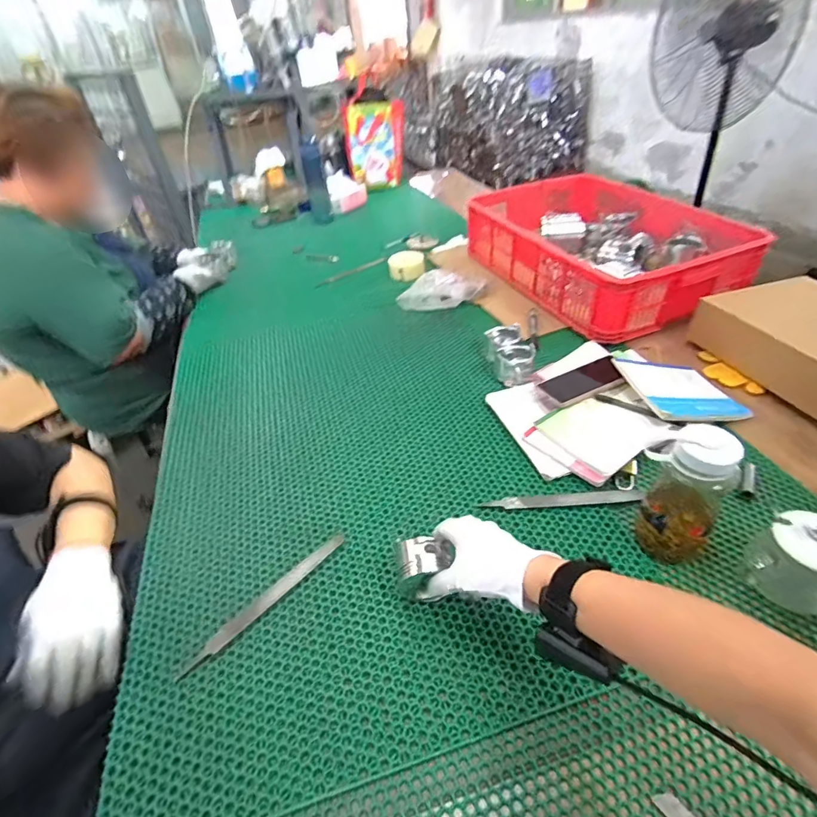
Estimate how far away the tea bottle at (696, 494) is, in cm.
54.3
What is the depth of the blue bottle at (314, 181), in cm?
160.3
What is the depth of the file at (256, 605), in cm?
57.4
